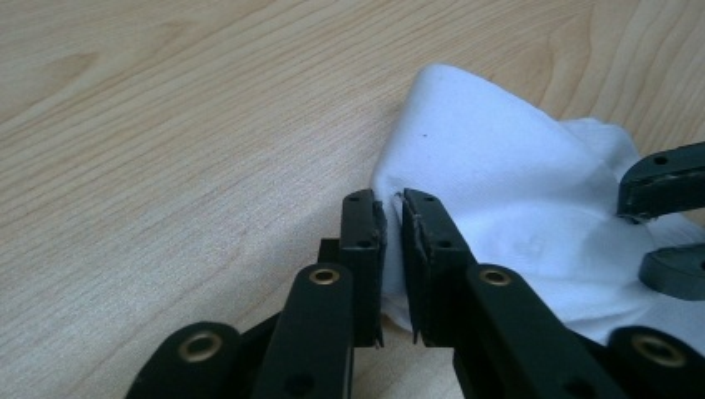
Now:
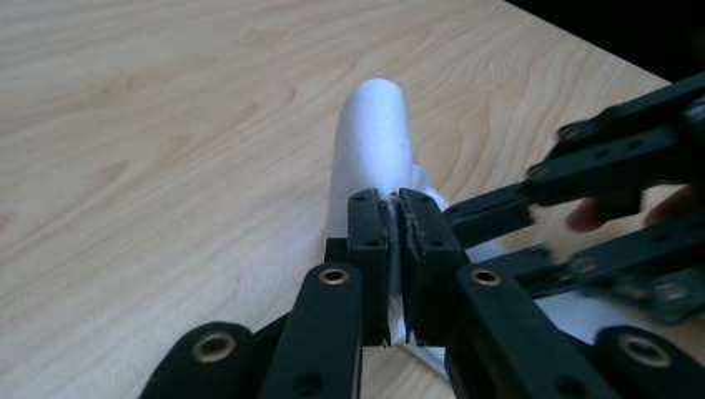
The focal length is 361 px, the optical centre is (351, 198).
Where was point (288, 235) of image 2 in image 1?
[316, 174]
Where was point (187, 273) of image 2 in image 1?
[173, 219]
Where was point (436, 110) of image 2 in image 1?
[521, 17]
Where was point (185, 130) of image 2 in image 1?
[180, 15]
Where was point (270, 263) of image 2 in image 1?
[289, 213]
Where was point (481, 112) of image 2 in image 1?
[581, 24]
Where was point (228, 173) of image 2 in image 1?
[237, 81]
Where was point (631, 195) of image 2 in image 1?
moved
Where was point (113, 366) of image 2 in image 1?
[64, 346]
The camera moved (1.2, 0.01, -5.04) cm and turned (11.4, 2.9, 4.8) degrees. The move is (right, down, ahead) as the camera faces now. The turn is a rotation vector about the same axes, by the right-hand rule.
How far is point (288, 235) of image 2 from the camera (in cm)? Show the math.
Match in image 1: (316, 174)
Lens distortion: small
Without the rotation = (316, 174) rotated by (-11.4, -2.9, -4.8) degrees = (298, 250)
Shift in y = 250 - 235 = 15 px
Pixels from centre = 250 - 198 = 52 px
Depth = (focal length · move down - pixels from centre · move ahead) / shift = (361 · 0.01 - 52 · (-5.04)) / 15 = (3.61 - (-262.08)) / 15 = 265.69 / 15 = 17.7 cm
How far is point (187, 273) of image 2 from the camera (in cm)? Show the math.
Match in image 1: (173, 219)
Lens distortion: small
Without the rotation = (173, 219) rotated by (-11.4, -2.9, -4.8) degrees = (148, 311)
Shift in x = 148 - 187 = -39 px
Pixels from centre = 148 - 351 = -203 px
Depth = (focal length · move right - pixels from centre · move ahead) / shift = (361 · 1.2 - (-203) · (-5.04)) / (-39) = (433.2 - 1023.12) / (-39) = -589.92 / (-39) = 15.1 cm
